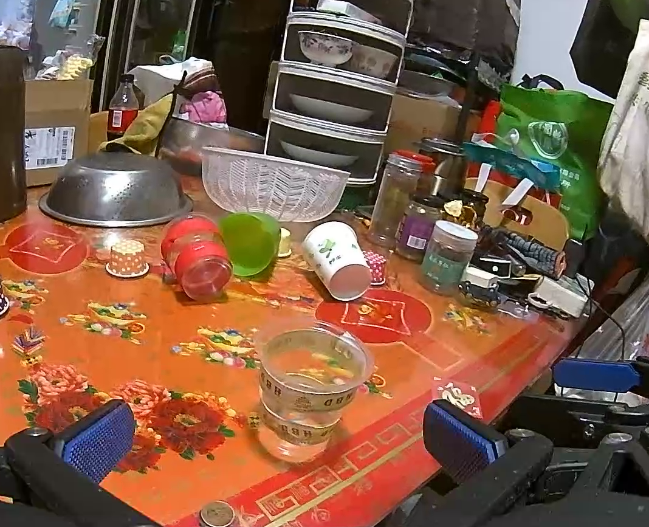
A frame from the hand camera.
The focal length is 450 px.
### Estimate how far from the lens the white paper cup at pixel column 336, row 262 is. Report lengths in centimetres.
49.9 cm

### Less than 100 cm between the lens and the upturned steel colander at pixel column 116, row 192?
yes

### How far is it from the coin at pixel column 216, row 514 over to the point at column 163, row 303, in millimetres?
252 mm

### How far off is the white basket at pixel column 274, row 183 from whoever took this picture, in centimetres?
63.8 cm

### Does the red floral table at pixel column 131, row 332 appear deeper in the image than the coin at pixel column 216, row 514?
yes

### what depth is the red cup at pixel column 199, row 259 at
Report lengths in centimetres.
42.5 cm

